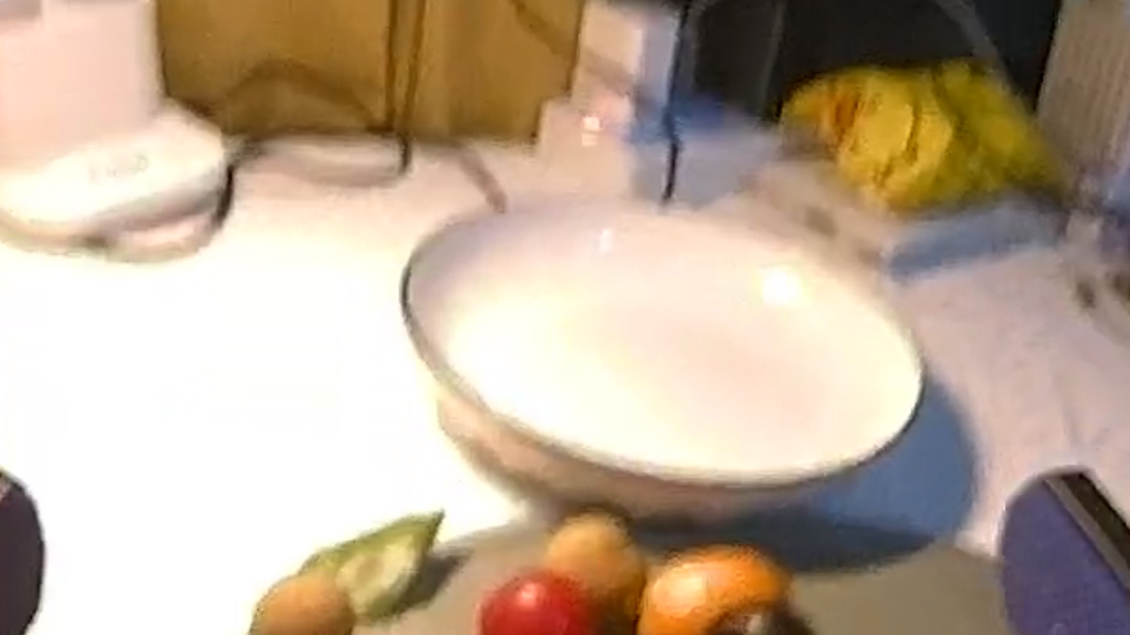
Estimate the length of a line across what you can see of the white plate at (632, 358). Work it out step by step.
Physical span ≈ 17.0 cm
Edge pixels: (409, 326), (918, 396)
Span in the image = √((918 - 409)² + (396 - 326)²) = 514 px
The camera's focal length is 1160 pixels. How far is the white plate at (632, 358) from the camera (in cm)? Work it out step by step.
Depth = focal length · physical span / span in the image = 1160 · 17.0 / 514 = 38.4 cm
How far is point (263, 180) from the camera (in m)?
0.497
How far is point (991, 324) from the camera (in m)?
0.467
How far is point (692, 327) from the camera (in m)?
0.423
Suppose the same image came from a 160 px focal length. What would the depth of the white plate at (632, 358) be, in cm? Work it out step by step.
Depth = focal length · physical span / span in the image = 160 · 17.0 / 514 = 5.3 cm
